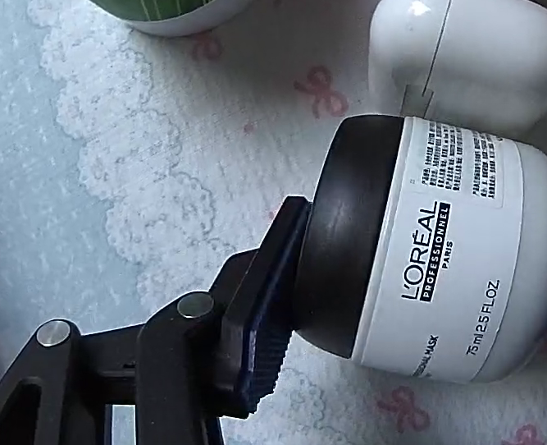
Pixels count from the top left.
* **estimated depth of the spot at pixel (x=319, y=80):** 0.129 metres
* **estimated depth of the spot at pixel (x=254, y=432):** 0.137 metres
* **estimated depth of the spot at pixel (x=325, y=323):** 0.093 metres
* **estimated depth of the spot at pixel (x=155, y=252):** 0.142 metres
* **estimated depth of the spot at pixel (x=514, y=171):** 0.083 metres
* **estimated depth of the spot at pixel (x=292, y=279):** 0.100 metres
